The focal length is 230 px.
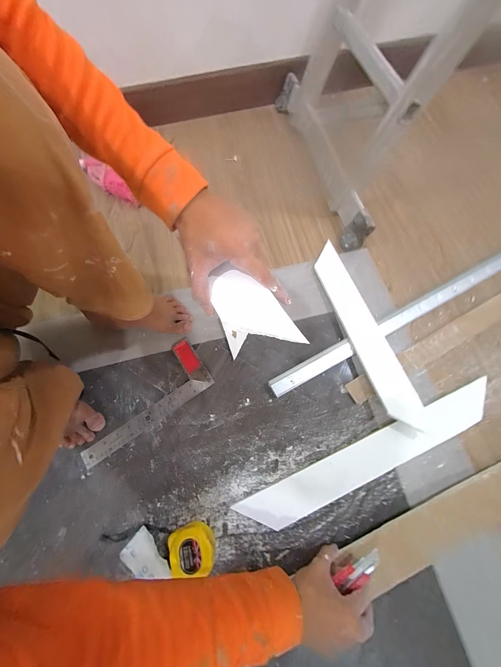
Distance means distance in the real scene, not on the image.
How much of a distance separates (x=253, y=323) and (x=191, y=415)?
33.2 cm

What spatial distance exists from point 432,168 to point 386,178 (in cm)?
15.7

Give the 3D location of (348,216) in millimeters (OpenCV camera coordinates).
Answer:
(260, -312, 628)

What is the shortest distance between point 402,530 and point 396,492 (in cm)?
5.9

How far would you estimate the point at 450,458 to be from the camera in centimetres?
47.2

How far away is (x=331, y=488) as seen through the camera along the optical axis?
448 millimetres

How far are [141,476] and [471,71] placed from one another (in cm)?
163.9

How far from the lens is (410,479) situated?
1.511ft

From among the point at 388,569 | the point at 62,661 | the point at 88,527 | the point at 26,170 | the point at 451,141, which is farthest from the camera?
the point at 451,141

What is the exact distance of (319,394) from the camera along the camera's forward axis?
0.52 metres

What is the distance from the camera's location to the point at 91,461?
475 millimetres

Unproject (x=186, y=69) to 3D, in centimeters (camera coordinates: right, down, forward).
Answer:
(-20.1, -82.1, 74.1)

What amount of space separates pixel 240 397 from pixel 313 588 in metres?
0.32

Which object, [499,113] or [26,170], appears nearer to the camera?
[26,170]

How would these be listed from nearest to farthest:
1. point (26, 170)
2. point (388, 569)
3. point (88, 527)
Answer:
1. point (26, 170)
2. point (388, 569)
3. point (88, 527)

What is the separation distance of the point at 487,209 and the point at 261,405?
892 mm

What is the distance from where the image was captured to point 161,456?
480 millimetres

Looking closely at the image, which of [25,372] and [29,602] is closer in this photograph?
[29,602]

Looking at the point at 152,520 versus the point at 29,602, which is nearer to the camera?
the point at 29,602

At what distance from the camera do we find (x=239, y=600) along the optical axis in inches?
12.06

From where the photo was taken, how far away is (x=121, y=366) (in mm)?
542

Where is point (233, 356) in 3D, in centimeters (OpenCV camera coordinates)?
(-4.0, 5.5, 53.9)

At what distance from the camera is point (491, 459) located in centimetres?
46.9
